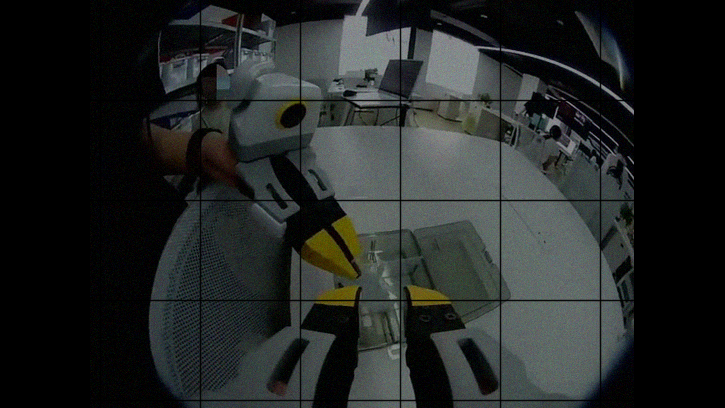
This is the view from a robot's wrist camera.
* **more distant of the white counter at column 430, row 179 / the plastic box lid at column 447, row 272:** The white counter.
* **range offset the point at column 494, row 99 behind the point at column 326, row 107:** 1.769 m.
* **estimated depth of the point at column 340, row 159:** 0.507 m.
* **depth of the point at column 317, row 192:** 0.144 m.
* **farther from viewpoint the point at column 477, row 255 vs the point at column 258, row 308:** The point at column 477, row 255.
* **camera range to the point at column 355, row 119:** 2.009 m.
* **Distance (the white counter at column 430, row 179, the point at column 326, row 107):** 2.457 m.
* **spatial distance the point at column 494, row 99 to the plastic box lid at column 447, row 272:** 6.407 m.
